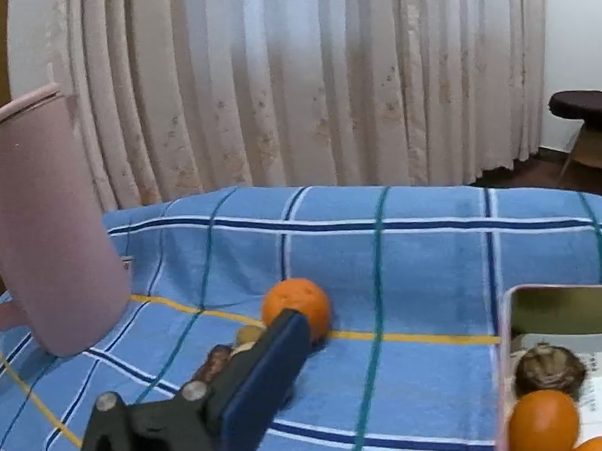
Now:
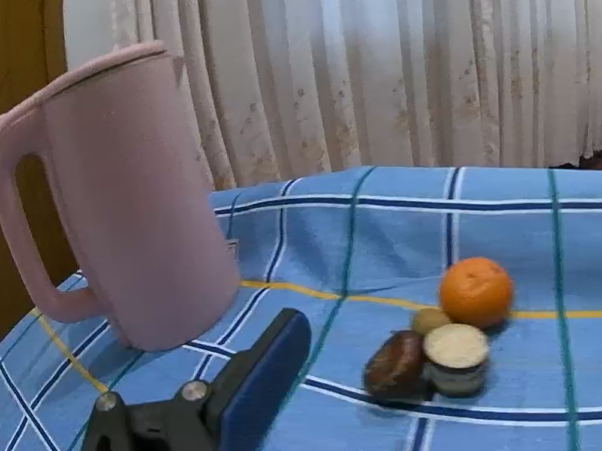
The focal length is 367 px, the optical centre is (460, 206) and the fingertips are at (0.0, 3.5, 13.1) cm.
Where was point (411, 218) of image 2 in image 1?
[252, 238]
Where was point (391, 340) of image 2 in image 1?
[209, 353]
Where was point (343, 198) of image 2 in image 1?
[204, 219]
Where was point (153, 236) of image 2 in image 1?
[54, 256]
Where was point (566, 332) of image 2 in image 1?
[378, 355]
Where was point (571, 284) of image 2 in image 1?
[393, 306]
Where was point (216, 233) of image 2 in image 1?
[110, 251]
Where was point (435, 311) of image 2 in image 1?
[256, 327]
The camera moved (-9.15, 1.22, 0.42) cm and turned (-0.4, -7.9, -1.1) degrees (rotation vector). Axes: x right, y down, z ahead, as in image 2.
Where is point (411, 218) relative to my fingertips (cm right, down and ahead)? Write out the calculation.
In image 1: (252, 238)
Lens distortion: too large to triangulate
Depth by eye ≈ 27.4 cm
Right of the camera = (x − centre x) × depth ÷ focal length = (411 − 460) × 27.4 ÷ 367 = -3.7 cm
Down from the camera = (y − centre y) × depth ÷ focal length = (218 − 206) × 27.4 ÷ 367 = 0.9 cm
Offset = (right, down, depth) − fingertips = (-3.7, 0.9, 27.4) − (0.0, 3.5, 13.1) = (-3.7, -2.6, 14.3) cm
Would closing now pinch that exact spot? no
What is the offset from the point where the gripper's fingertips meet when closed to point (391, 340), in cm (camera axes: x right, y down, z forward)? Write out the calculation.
In image 1: (209, 353)
Lens distortion: too large to triangulate
Depth by eye ≈ 18.7 cm
Right of the camera ≈ -3.8 cm
Down from the camera ≈ 7.3 cm
Offset = (right, down, depth) − fingertips = (-3.8, 7.3, 18.7) − (0.0, 3.5, 13.1) = (-3.8, 3.8, 5.6) cm
Would closing now pinch that exact spot? no
